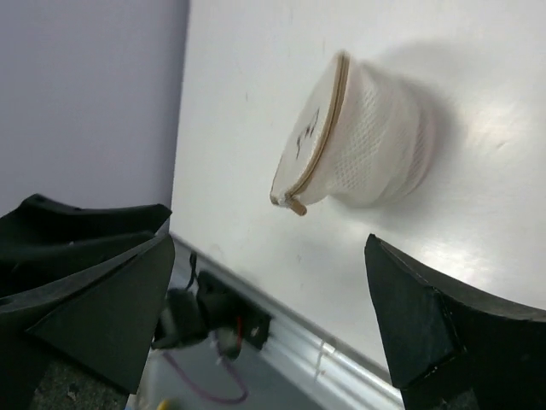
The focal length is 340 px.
The point at (15,92) lies at roughly 56.0 centimeters from the camera.
The point at (322,101) is at a depth of 31.5 centimeters.
The image puts the point at (461,292) at a depth of 8.5 centimeters.
